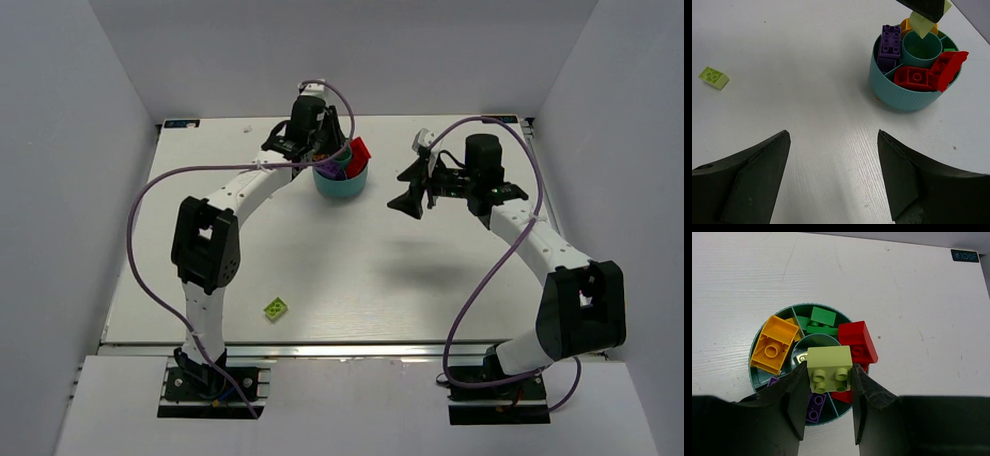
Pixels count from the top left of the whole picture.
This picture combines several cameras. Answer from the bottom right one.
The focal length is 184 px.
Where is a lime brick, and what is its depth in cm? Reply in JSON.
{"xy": [829, 359], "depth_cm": 13.5}
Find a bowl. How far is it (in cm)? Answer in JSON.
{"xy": [761, 376], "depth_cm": 21.9}
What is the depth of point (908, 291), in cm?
41.5
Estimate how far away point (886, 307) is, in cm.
38.7
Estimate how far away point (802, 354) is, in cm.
20.6
